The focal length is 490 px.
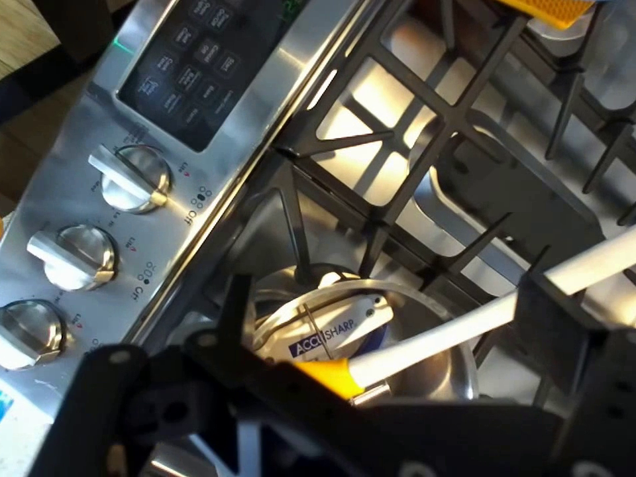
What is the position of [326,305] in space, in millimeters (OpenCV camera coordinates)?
(7, 51, 376)

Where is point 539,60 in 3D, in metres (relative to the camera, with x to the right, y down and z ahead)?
(0.199, -0.161, 0.452)

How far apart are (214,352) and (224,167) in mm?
281

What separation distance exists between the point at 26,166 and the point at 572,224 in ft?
3.953

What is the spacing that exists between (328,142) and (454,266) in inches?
6.23

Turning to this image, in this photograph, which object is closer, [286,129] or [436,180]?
[286,129]

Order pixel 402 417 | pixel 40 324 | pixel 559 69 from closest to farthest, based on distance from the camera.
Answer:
pixel 402 417, pixel 40 324, pixel 559 69

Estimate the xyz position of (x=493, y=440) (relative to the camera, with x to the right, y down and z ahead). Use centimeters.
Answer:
(3.1, 3.6, 8.8)

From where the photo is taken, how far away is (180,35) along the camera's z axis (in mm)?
384

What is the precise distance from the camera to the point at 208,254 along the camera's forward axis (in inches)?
14.59

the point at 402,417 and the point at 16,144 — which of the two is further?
the point at 16,144

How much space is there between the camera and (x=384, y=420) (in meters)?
0.087

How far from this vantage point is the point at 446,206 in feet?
1.619

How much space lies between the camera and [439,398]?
0.362 metres

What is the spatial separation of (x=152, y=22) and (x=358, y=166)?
218 mm

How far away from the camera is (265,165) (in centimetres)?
37.8

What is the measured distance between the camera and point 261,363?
0.332ft

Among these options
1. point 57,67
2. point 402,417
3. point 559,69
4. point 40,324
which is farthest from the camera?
point 57,67

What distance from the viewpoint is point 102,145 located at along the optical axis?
1.148 feet

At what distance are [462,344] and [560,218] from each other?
0.257 meters

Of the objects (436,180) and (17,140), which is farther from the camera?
(17,140)

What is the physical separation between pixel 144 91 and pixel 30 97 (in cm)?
92.1

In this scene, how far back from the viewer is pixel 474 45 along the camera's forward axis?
0.450 metres
